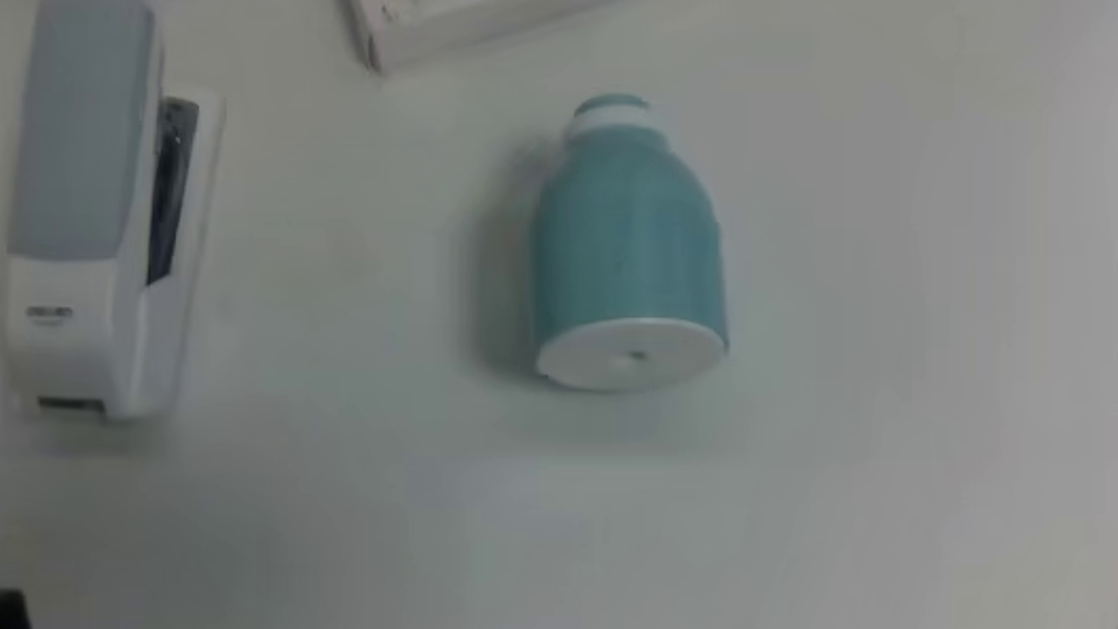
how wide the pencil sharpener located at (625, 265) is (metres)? 0.058
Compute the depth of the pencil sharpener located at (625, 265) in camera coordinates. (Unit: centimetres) 36.8
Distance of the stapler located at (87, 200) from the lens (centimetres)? 40.2
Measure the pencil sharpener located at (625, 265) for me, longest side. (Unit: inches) 3.7
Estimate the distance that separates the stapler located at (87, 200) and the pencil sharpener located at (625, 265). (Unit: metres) 0.171
